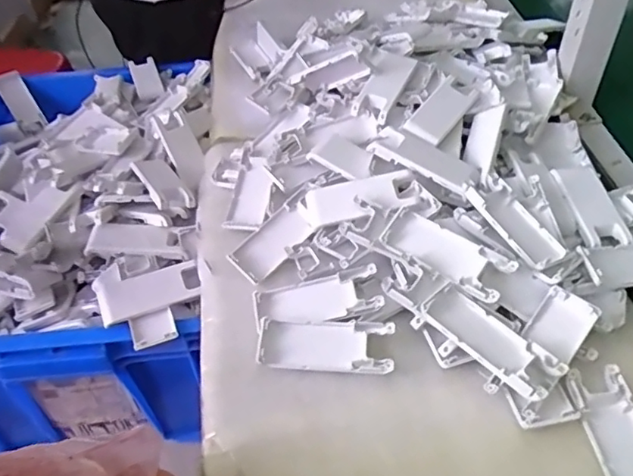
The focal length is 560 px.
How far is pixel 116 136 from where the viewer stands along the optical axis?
689 millimetres

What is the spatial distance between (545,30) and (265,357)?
60.5 cm

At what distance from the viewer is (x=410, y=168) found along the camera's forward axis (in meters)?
0.506

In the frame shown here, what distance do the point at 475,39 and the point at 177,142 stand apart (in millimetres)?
403

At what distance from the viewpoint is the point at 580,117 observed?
0.645 meters

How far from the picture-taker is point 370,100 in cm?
57.6

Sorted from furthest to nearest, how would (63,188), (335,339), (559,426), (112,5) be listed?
1. (112,5)
2. (63,188)
3. (335,339)
4. (559,426)

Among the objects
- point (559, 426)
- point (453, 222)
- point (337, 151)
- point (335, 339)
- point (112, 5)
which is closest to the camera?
point (559, 426)

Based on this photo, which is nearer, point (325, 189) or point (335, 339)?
point (335, 339)

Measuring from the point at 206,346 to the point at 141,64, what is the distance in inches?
22.15

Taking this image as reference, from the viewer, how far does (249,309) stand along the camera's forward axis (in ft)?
1.509

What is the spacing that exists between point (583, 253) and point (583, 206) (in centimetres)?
7.4

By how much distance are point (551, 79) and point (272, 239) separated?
1.241 ft

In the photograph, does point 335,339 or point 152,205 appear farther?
point 152,205

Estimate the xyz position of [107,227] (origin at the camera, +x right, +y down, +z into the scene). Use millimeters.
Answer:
(-215, -11, 573)

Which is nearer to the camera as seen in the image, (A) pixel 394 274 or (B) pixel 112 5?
(A) pixel 394 274

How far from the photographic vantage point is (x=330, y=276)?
1.552 feet

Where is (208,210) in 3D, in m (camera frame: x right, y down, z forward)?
(-0.107, -0.028, 0.553)

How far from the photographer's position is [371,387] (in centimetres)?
41.8

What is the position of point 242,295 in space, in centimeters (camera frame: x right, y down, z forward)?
(-6.3, 4.9, 47.3)

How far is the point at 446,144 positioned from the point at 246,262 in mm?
224

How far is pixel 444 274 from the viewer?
1.449 ft

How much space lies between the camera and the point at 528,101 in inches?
23.11
